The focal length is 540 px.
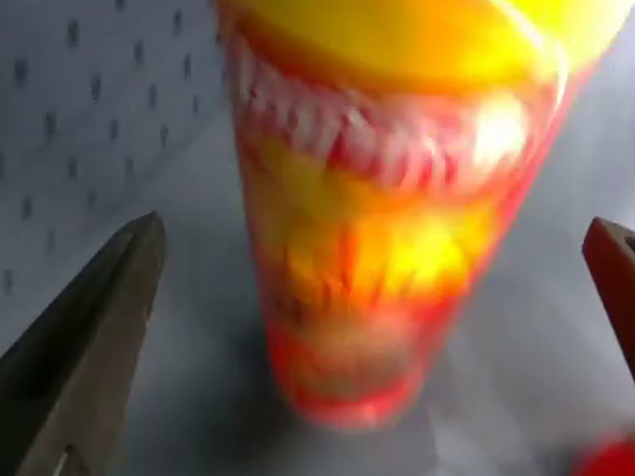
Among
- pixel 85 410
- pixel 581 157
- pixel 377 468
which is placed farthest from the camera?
pixel 581 157

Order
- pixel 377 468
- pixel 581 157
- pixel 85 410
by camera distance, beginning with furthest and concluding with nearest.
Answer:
pixel 581 157 > pixel 377 468 > pixel 85 410

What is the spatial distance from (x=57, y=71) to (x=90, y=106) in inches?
0.92

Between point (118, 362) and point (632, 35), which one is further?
point (632, 35)

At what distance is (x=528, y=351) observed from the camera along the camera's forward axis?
0.22 meters

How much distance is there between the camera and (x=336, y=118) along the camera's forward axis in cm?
7.7

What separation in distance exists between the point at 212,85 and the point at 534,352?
0.713 ft

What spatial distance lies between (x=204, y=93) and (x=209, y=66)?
1.4 centimetres

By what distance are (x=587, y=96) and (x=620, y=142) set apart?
0.04m

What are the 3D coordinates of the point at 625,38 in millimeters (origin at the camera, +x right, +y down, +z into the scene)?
(196, -126, 336)

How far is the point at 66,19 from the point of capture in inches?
8.77

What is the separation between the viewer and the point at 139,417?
8.64 inches

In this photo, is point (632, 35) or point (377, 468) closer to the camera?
point (377, 468)

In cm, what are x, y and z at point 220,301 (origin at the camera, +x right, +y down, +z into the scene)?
(-4.3, 2.9, 24.6)

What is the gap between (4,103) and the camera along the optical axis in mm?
217

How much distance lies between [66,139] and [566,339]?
236 millimetres

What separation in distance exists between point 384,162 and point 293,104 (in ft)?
0.05

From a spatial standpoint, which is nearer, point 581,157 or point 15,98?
point 15,98

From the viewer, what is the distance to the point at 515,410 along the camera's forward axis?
0.21 meters

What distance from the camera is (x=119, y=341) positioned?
10.1cm

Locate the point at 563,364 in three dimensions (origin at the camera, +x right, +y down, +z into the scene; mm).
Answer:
(103, 53, 219)

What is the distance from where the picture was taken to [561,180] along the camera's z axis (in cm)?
27.4

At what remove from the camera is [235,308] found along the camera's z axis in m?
0.24
